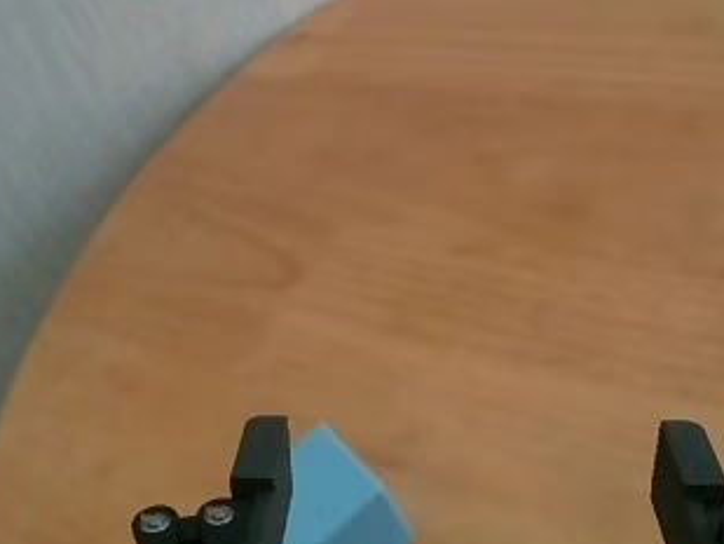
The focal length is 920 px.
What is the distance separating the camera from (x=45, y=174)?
17.41 inches

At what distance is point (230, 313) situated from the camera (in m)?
0.343

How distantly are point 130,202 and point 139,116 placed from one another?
0.209ft

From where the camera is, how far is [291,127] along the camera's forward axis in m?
0.408

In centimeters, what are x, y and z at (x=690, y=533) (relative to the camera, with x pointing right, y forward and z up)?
(5.2, 14.6, -4.2)

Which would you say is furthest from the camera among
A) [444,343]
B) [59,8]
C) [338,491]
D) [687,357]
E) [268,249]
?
[59,8]

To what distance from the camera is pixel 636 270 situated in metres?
0.296

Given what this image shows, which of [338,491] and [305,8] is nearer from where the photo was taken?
[338,491]

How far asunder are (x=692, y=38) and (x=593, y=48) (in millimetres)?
40

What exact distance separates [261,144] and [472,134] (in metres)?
0.098

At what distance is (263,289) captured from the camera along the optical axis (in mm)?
346

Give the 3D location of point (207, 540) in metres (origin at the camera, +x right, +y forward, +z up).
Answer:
(-0.023, 0.142, -0.040)

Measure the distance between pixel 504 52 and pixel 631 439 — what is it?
0.651ft

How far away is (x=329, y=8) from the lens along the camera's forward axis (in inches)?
18.32

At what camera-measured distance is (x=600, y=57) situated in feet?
1.218

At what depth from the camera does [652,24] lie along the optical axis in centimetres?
37.5

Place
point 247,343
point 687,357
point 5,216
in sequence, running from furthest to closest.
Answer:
point 5,216, point 247,343, point 687,357

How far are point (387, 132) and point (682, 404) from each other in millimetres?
177

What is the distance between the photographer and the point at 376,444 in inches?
11.20

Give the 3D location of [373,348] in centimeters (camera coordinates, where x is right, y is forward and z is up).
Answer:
(0.4, 31.0, -2.5)

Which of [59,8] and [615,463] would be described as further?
[59,8]

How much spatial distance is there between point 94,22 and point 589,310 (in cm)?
26.2

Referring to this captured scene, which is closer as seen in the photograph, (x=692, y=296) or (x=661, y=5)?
(x=692, y=296)
